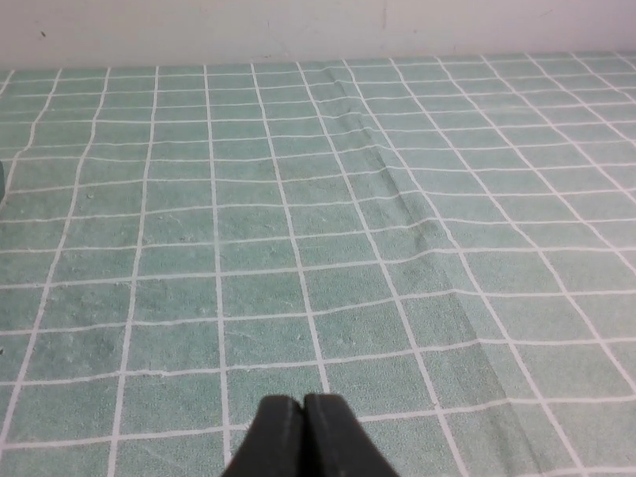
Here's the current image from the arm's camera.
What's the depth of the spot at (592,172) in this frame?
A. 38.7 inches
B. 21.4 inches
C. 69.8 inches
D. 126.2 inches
B

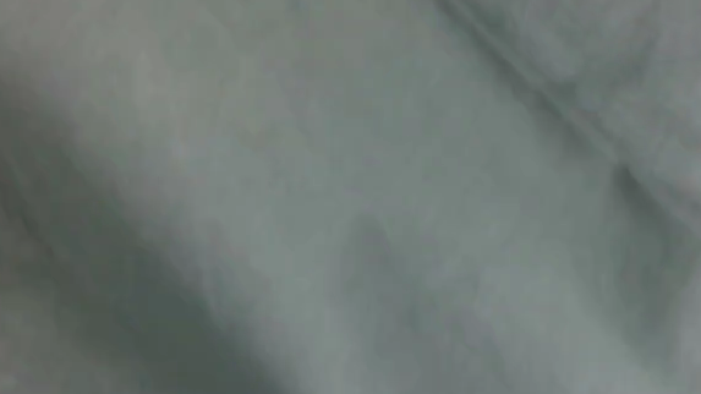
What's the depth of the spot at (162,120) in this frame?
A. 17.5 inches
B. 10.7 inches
B

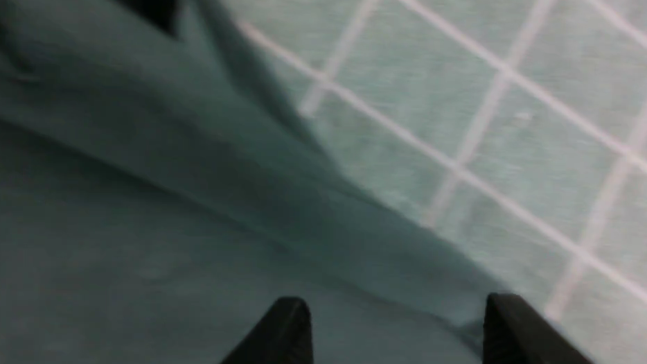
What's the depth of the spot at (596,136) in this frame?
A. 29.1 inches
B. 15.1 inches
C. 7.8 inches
C

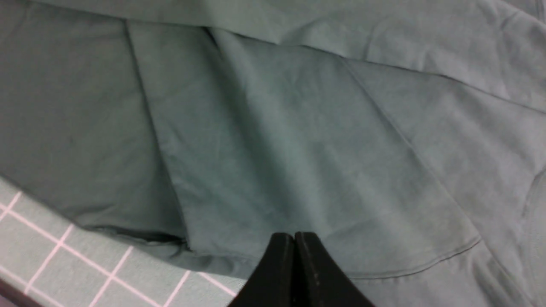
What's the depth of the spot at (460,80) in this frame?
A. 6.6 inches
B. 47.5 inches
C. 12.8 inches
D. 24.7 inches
C

